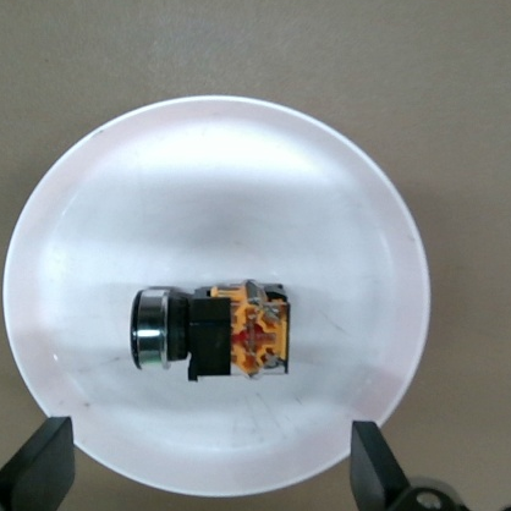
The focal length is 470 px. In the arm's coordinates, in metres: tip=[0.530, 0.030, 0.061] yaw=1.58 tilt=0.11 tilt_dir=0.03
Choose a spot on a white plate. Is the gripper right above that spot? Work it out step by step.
White plate: pixel (193, 191)
Where the gripper would land: (220, 382)
Offset right in the image ≈ -0.010 m
Offset up in the image ≈ 0.077 m
Image right, in the arm's axes = (cos(yaw), sin(yaw)) = (cos(1.58), sin(1.58)) = (-0.009, 1.000)
Image up, in the arm's axes = (-sin(yaw), cos(yaw)) = (-1.000, -0.009)
Move = offset right × image right + offset up × image up = -0.010 × (-0.009, 1.000) + 0.077 × (-1.000, -0.009) = (-0.077, -0.011) m
Goal = tip + move = (0.530, 0.030) + (-0.077, -0.011) = (0.453, 0.019) m
Distance to move = √((-0.077)² + (-0.011)²) = 0.078 m
Lined up (within 0.02 m)? 0.078 ≥ 0.02, so no
